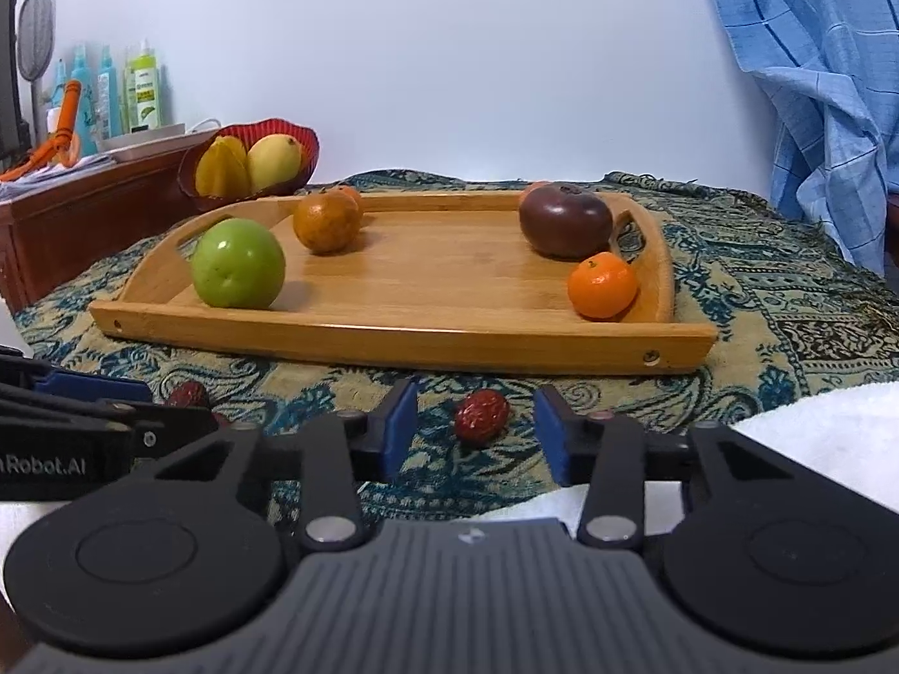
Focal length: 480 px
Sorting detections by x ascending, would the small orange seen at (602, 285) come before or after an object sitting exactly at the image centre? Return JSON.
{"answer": "after"}
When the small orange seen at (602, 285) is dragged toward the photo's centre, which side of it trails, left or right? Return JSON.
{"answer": "right"}
